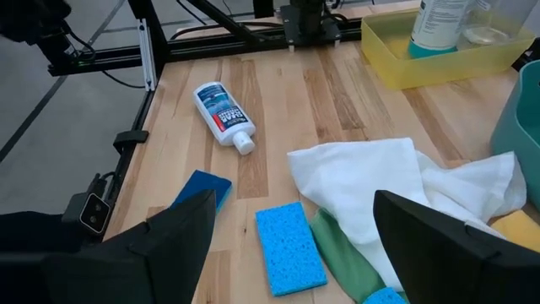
Would moving the gripper 10 in in its pointing direction leave it still before the light-blue sponge seen at (295, 270)? nope
How far away is the green cloth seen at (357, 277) from the hand's fingertips? 9.9 in
By how much, and which way, is the bottle seen at (231, 126) off to the side of the gripper? 3.0 in left
What depth would a depth sensor at the camera report for the bottle seen at (231, 126)? 17.8 in
